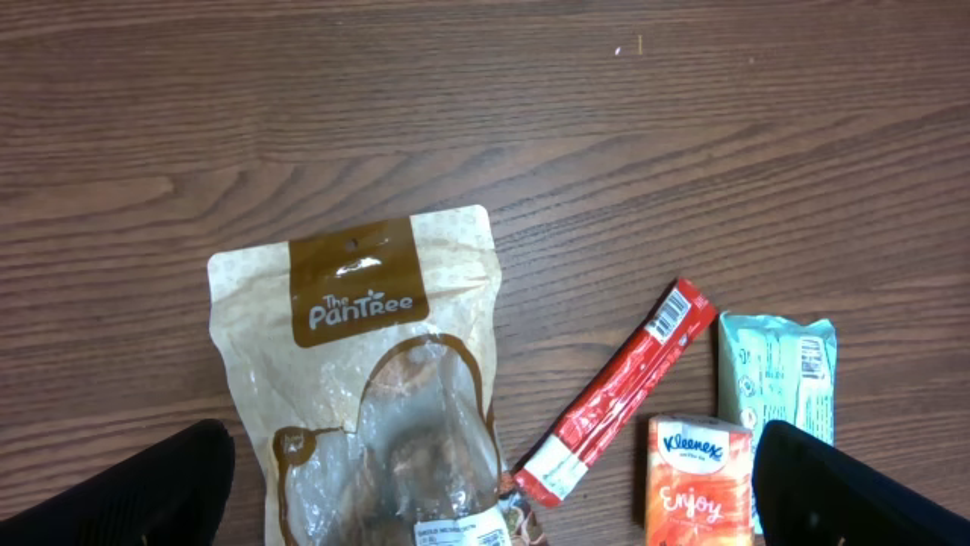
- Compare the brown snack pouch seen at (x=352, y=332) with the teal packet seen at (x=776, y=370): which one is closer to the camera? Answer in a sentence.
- Looking at the brown snack pouch seen at (x=352, y=332) and the teal packet seen at (x=776, y=370), the camera sits closer to the brown snack pouch.
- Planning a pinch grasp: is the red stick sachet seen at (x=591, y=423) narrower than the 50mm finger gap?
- yes
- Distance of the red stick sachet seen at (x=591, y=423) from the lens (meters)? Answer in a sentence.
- Looking through the camera, the red stick sachet seen at (x=591, y=423) is about 0.286m away.
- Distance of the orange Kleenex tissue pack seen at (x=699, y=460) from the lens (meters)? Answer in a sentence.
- The orange Kleenex tissue pack seen at (x=699, y=460) has a depth from the camera of 0.268m.
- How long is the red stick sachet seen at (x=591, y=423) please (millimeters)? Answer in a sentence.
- Judging from the image, the red stick sachet seen at (x=591, y=423) is about 157mm long.
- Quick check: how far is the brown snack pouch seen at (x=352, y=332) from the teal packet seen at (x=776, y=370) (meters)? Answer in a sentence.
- Taking depth into account, the brown snack pouch seen at (x=352, y=332) and the teal packet seen at (x=776, y=370) are 0.249m apart.
